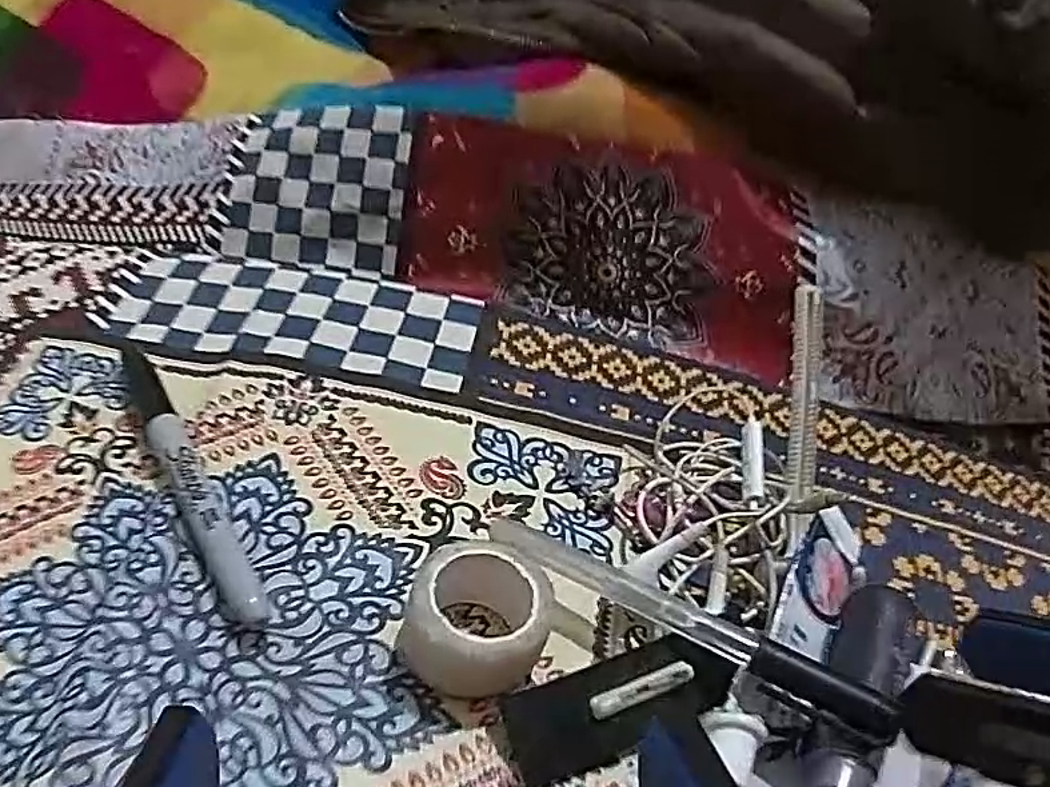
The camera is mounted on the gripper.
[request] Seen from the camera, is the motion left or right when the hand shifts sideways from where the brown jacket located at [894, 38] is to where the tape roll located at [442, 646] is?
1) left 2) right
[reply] 1
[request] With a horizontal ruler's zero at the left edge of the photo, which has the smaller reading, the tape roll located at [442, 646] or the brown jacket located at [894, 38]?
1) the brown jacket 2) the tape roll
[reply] 2
